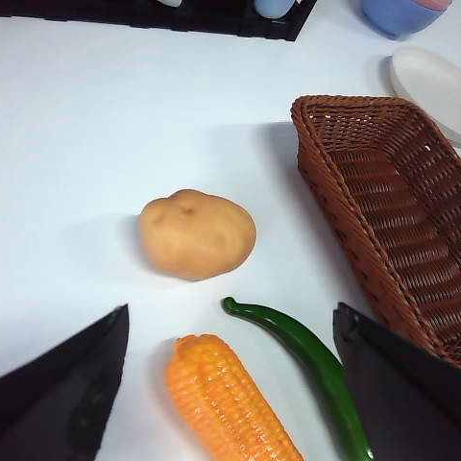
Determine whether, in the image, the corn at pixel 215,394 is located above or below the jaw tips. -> Below.
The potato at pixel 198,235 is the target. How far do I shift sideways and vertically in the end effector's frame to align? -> Left by 0.9 inches / down by 1.4 inches.
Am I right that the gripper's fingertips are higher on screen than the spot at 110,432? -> Yes.
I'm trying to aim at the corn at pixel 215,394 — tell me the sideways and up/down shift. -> Left by 0.4 inches / down by 4.2 inches.
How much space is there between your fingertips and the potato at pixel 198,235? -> Approximately 6.7 inches.
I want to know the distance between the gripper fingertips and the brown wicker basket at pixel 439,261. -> Approximately 14.2 inches.
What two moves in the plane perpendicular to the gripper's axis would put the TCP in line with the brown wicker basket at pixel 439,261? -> Right by 8.0 inches / down by 4.2 inches.
